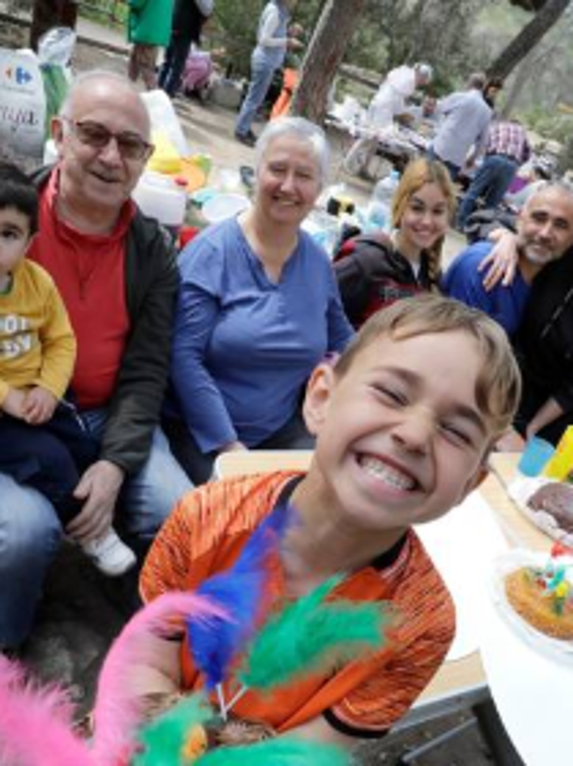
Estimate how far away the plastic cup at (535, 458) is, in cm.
247.5
